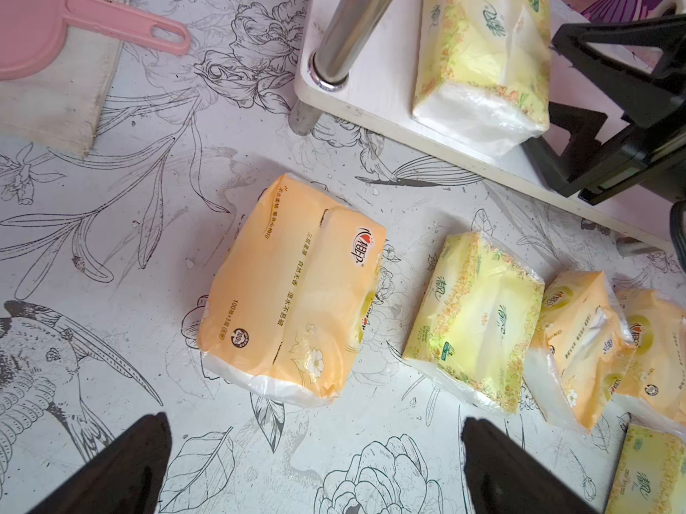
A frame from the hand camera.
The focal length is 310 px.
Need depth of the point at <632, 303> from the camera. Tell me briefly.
Around 388 mm.
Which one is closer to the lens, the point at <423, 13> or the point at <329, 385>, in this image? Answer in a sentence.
It's the point at <329, 385>.
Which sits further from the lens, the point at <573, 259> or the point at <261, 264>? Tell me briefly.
The point at <573, 259>, by depth.
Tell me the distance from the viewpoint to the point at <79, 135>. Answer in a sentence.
That's 193 mm.
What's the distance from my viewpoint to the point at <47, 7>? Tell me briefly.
Around 196 mm.
